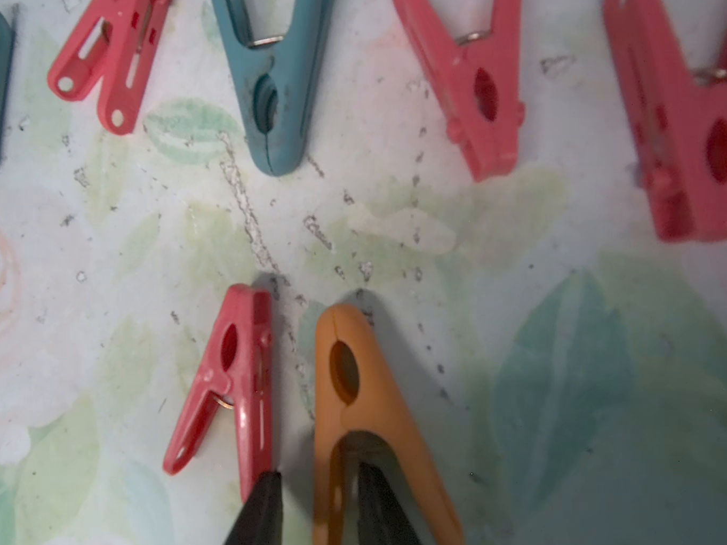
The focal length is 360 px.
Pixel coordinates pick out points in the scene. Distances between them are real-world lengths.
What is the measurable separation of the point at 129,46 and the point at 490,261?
121 millimetres

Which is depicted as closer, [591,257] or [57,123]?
[591,257]

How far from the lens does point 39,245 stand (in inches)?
4.57

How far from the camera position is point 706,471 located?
0.287ft

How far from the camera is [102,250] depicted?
0.112 m

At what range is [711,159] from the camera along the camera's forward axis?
0.084m

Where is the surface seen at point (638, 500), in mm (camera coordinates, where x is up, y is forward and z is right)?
(-47, 89, 60)

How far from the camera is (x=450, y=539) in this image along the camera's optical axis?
86 millimetres

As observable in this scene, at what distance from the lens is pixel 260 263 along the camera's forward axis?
0.103 m

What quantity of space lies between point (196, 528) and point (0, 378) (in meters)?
0.095

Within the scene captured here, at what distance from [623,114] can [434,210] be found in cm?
4.5

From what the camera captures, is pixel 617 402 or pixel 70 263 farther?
pixel 70 263

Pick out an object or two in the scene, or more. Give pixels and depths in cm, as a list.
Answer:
- orange peg (370, 418): 8.3 cm
- table (625, 390): 9.0 cm

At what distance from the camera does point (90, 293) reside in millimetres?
112

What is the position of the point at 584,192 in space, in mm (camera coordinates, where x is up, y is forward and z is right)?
(17, 93, 50)

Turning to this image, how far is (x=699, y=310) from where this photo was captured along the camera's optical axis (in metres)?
0.089

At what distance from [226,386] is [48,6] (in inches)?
5.90
